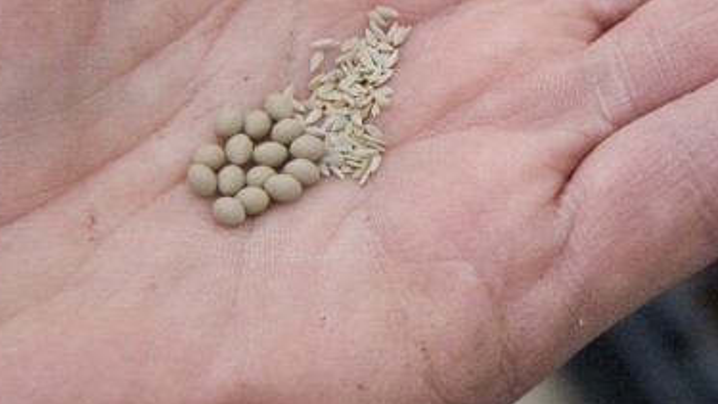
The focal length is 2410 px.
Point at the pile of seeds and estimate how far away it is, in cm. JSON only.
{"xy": [303, 129], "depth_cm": 27.8}
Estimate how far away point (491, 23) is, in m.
0.286
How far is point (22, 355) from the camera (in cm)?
25.6
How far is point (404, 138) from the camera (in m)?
0.279
